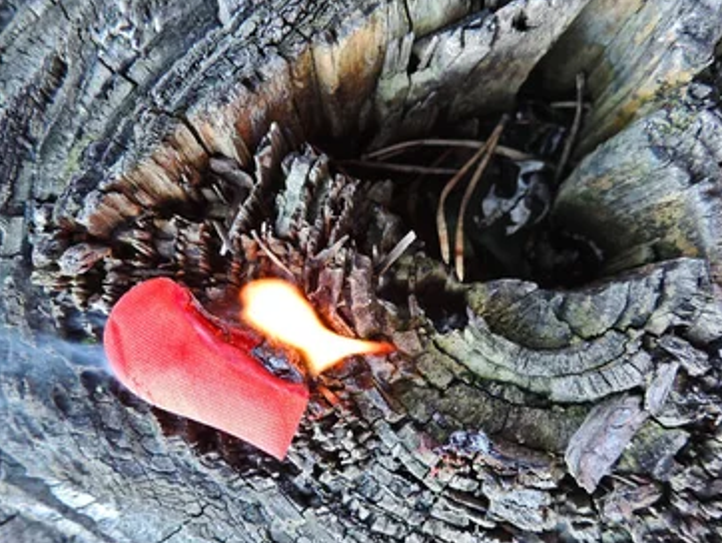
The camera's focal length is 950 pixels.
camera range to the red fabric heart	8.0 in
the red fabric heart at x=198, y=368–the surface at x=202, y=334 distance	0.3 in
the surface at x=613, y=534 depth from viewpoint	8.1 in
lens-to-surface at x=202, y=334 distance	7.9 in
